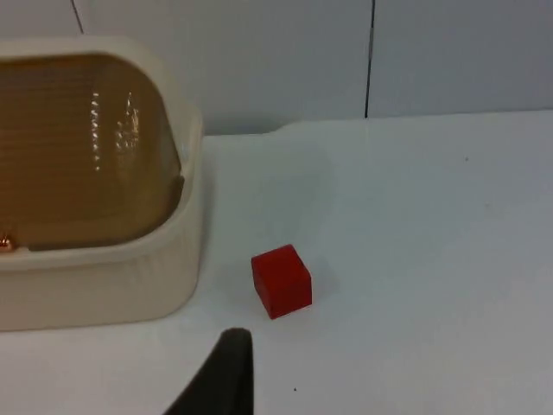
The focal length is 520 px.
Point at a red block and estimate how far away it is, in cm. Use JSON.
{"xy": [281, 279], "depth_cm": 53.5}
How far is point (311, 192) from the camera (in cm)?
70.1
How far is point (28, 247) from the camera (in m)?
0.462
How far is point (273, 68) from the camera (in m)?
0.759
